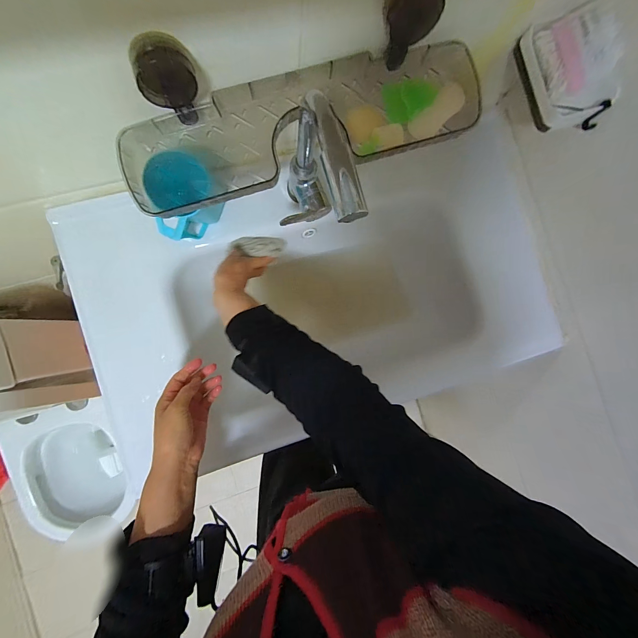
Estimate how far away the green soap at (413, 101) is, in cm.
37.4
